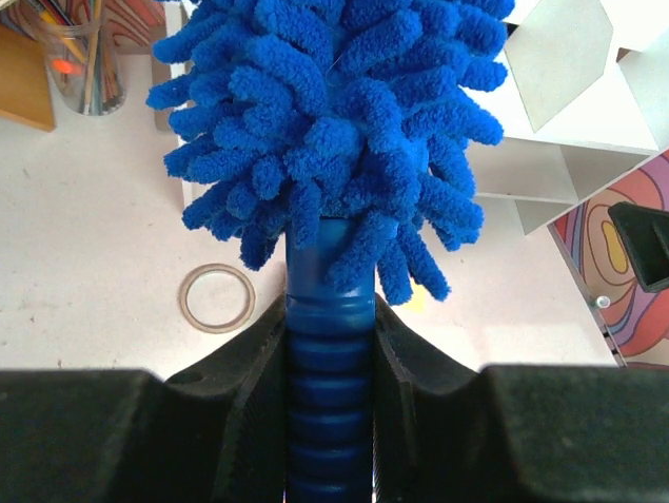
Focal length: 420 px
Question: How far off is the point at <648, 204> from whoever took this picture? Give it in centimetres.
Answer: About 64.9 cm.

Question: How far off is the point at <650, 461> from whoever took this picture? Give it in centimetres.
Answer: About 3.0 cm.

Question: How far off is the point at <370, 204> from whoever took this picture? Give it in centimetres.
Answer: About 9.6 cm.

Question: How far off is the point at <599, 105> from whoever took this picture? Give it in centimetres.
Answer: About 51.4 cm.

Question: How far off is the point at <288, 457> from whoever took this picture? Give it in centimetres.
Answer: About 10.8 cm.

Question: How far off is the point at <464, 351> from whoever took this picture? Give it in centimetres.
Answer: About 60.6 cm.

